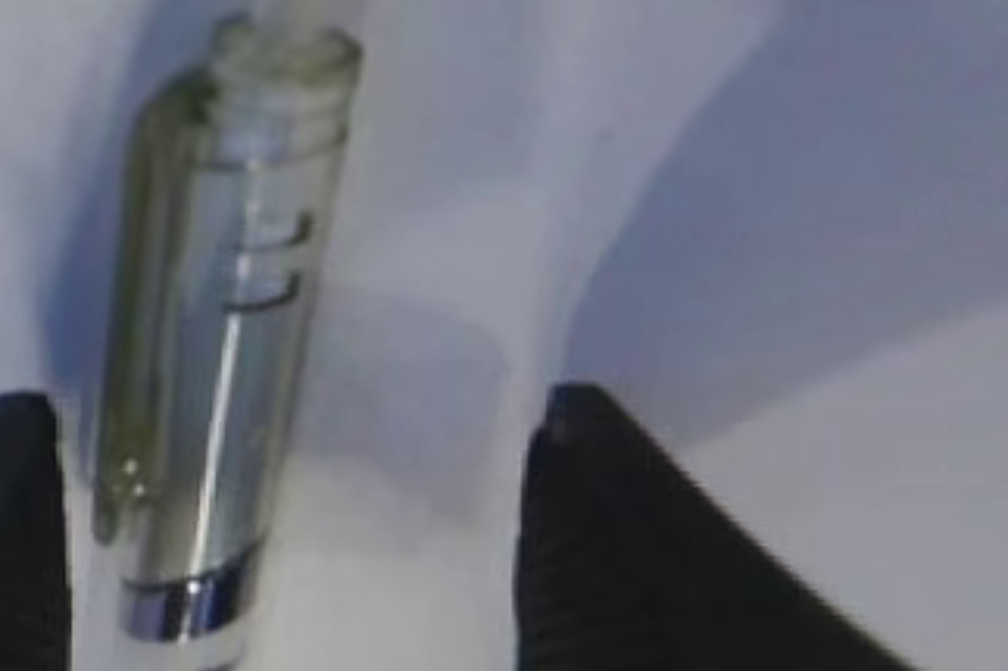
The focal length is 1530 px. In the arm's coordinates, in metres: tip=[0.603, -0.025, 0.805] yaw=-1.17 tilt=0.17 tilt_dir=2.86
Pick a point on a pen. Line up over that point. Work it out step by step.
Pen: pixel (235, 157)
Going straight down, the gripper lands at: (287, 432)
Offset right in the picture ≈ -0.004 m
Offset up in the picture ≈ 0.026 m
Picture right, in the arm's axes = (cos(yaw), sin(yaw)) = (cos(-1.17), sin(-1.17)) = (0.390, -0.921)
Picture up, in the arm's axes = (-sin(yaw), cos(yaw)) = (0.921, 0.390)
Move = offset right × picture right + offset up × picture up = -0.004 × (0.390, -0.921) + 0.026 × (0.921, 0.390) = (0.022, 0.014) m
New position = tip + move = (0.603, -0.025) + (0.022, 0.014) = (0.625, -0.011) m
Distance to move = √(0.022² + 0.014²) = 0.026 m
Lined up before the move (within 0.02 m)? 0.026 ≥ 0.02, so no
